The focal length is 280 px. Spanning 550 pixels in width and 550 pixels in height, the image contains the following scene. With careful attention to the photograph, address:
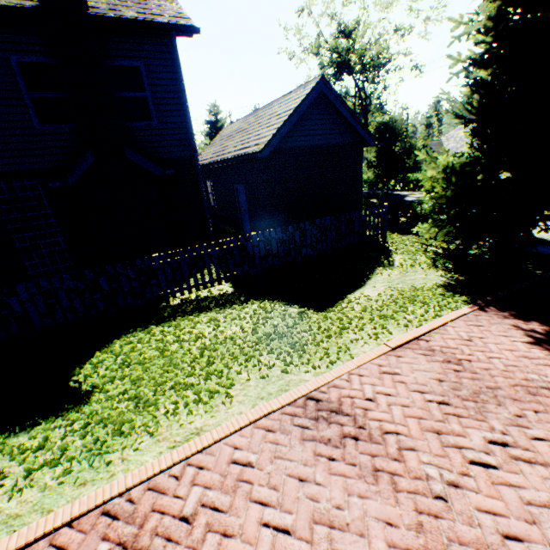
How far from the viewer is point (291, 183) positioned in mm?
11273

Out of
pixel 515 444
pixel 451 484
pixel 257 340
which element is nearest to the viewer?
pixel 451 484

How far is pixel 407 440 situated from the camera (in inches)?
131

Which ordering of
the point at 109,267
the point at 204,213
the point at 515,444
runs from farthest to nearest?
the point at 204,213, the point at 109,267, the point at 515,444

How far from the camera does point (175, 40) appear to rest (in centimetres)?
791

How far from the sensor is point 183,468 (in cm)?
320

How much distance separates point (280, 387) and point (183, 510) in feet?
6.33

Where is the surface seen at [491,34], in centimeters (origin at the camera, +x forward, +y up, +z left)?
(777, 679, -611)

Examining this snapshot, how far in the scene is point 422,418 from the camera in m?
3.61

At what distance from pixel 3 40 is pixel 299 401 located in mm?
10477

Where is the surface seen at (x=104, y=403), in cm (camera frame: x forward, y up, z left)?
(404, -189, 251)

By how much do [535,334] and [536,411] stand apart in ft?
8.01

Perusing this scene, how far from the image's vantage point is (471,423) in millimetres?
3506

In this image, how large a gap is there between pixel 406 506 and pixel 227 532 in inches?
68.8

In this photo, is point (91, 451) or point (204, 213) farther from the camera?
point (204, 213)

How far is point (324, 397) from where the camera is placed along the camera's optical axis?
405cm

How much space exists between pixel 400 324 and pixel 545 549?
391 cm

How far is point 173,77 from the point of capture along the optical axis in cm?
839

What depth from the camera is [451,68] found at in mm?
8570

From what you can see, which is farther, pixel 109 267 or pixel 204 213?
pixel 204 213

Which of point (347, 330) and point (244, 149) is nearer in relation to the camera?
point (347, 330)

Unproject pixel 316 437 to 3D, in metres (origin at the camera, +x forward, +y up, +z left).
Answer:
(3.45, -2.04, -0.52)

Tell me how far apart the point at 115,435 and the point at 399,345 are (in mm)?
4689
